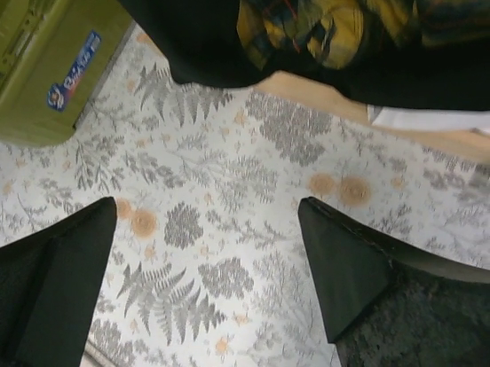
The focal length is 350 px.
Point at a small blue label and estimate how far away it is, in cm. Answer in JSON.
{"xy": [60, 92], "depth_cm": 47.1}
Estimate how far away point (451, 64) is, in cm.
24.1
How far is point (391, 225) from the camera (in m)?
0.42
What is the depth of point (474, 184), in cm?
40.7
